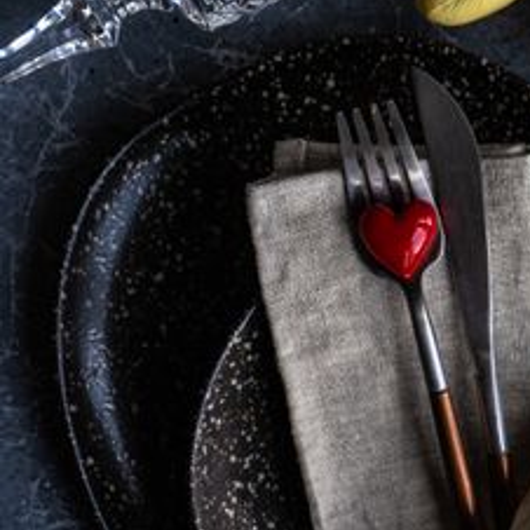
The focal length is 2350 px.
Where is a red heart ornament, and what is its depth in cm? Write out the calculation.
Position in the image: (399, 238)
Opposite edges: (359, 223), (432, 247)
Apparent size = √((432 - 359)² + (247 - 223)²) = 77 px
Physical size ≈ 2.4 cm
Distance = focal length × physical size / apparent size = 2350 × 2.4 / 77 = 73.2 cm
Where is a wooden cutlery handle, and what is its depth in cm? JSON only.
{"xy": [463, 484], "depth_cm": 74.0}
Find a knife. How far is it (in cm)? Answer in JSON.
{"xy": [470, 266], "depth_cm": 74.5}
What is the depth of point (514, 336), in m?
0.750
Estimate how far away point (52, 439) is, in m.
0.762
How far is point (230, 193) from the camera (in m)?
0.766
